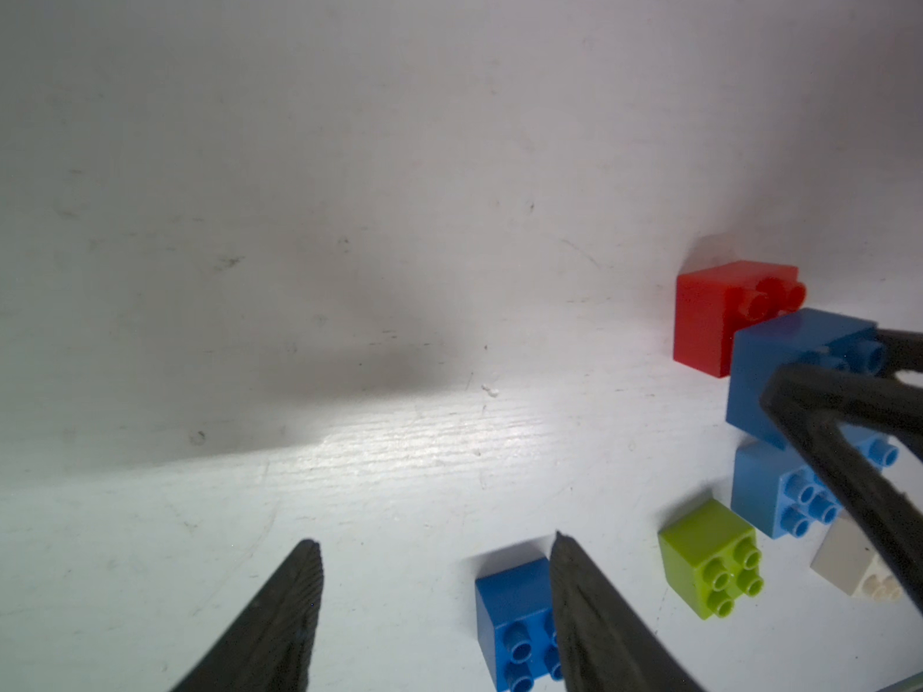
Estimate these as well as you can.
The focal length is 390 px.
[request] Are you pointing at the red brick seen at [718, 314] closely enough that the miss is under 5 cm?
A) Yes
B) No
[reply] B
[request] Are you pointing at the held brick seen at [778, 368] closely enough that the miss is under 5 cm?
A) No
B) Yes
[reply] A
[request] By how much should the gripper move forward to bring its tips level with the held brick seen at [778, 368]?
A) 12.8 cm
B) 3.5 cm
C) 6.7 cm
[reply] B
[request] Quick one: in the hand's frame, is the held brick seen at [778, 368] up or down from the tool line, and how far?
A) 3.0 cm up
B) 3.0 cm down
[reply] A
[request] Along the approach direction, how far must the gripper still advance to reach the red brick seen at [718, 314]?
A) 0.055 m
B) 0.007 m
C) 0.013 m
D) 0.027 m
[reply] A
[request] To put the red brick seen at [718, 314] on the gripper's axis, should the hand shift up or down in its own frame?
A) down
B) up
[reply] B
